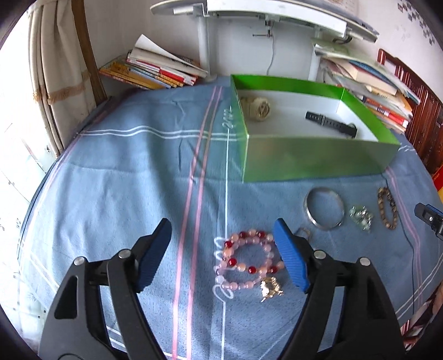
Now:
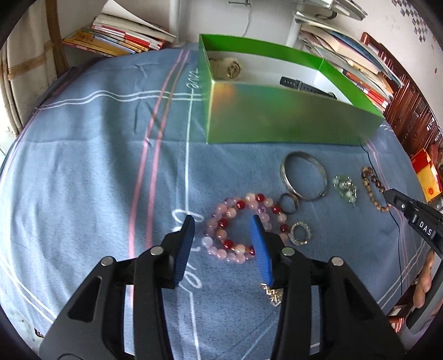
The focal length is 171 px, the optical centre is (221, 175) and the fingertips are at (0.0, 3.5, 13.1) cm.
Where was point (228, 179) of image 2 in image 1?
[260, 212]
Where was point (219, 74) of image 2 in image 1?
[251, 115]
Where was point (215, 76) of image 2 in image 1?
[248, 118]
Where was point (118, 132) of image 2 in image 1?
[164, 168]
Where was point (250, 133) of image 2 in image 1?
[279, 173]
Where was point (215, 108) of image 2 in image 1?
[250, 155]
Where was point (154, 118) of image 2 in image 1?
[197, 157]
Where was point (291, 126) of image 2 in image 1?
[313, 165]
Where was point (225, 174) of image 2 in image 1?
[257, 208]
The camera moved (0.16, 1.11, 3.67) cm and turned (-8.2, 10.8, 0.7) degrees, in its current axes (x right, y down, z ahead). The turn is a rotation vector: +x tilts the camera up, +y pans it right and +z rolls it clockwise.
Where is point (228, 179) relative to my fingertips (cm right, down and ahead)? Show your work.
Match in image 1: (260, 212)
Lens distortion: small
With the camera's turn undone = (260, 212) rotated by (8.2, -10.8, -0.7) degrees = (227, 186)
Shift in y = 186 - 179 = 7 px, too small to triangulate
Estimated depth ~ 15.9 cm
Right of the camera = (x - centre x) * depth / focal length = (228 - 221) * 15.9 / 171 = 0.7 cm
Down from the camera = (y - centre y) * depth / focal length = (179 - 175) * 15.9 / 171 = 0.4 cm
Offset = (right, down, depth) - fingertips = (0.7, 0.4, 15.9) - (0.0, 3.5, 13.1) = (0.7, -3.1, 2.8) cm
Between the fingers? no
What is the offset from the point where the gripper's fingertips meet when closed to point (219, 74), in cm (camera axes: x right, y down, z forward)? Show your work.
Match in image 1: (251, 115)
Lens distortion: too large to triangulate
Estimated depth ~ 23.5 cm
Right of the camera ~ -0.3 cm
Down from the camera ~ -15.9 cm
Offset = (right, down, depth) - fingertips = (-0.3, -15.9, 23.5) - (0.0, 3.5, 13.1) = (-0.3, -19.4, 10.4) cm
Between the fingers? no
